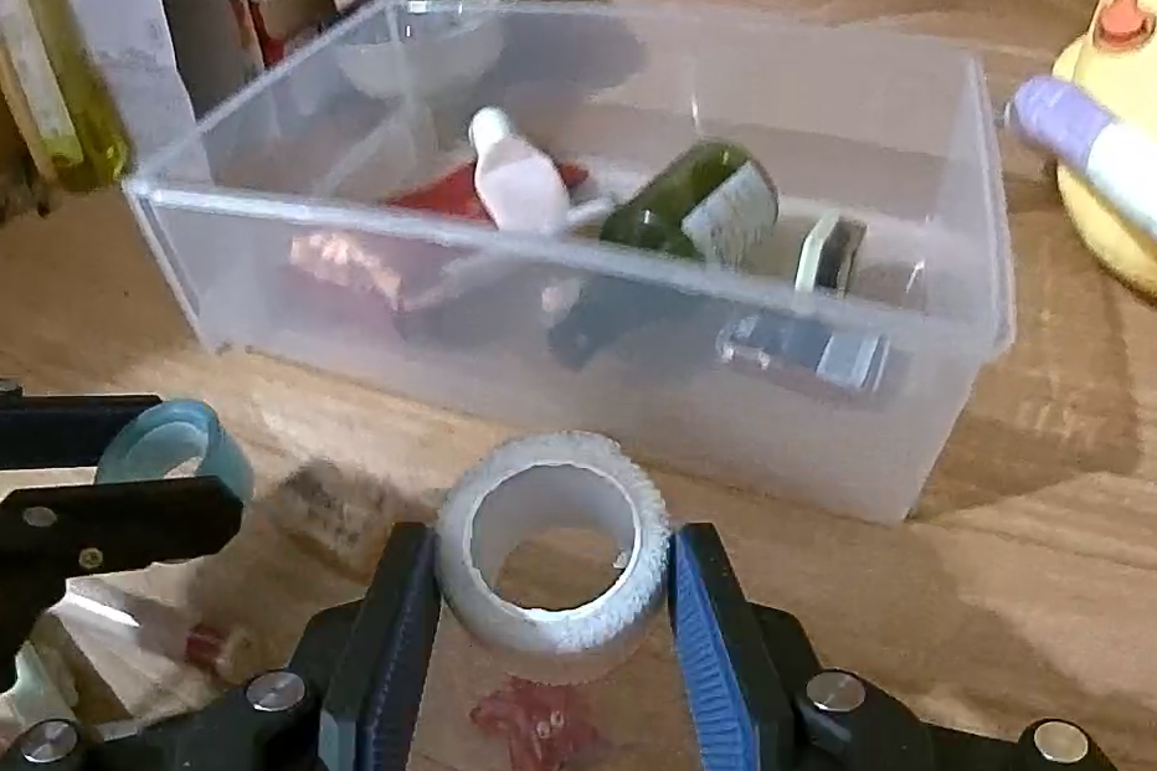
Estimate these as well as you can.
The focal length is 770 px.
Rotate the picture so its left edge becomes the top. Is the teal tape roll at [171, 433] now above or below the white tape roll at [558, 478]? above
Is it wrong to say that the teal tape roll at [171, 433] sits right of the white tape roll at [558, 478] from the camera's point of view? yes
